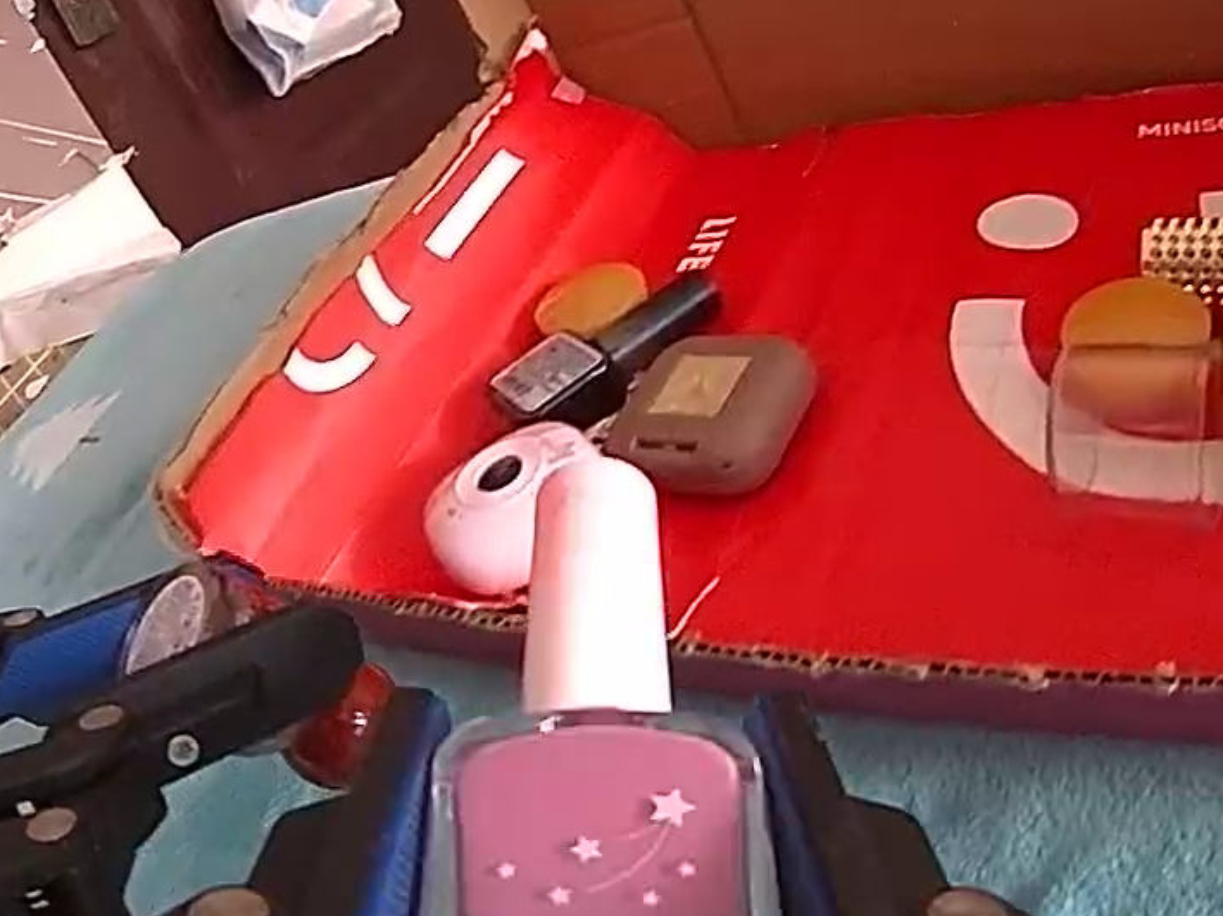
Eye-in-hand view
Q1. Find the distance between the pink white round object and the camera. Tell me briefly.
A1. The pink white round object sits about 27.0 centimeters away.

